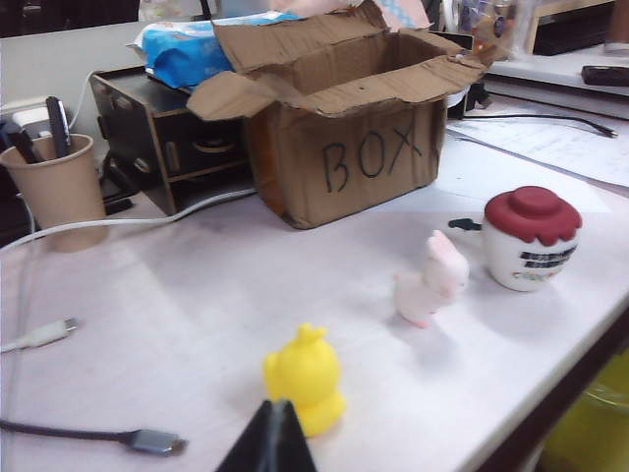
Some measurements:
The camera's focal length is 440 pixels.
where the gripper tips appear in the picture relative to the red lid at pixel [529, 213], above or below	below
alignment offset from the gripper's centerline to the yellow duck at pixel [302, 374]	0.2 cm to the left, 9.5 cm down
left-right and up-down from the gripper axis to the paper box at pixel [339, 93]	2.0 cm to the right, 0.7 cm up
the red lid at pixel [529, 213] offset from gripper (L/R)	14.9 cm to the right
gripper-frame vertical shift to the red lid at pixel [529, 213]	5.6 cm down
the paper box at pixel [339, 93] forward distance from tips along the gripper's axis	30.0 cm
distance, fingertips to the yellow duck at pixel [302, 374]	14.0 cm
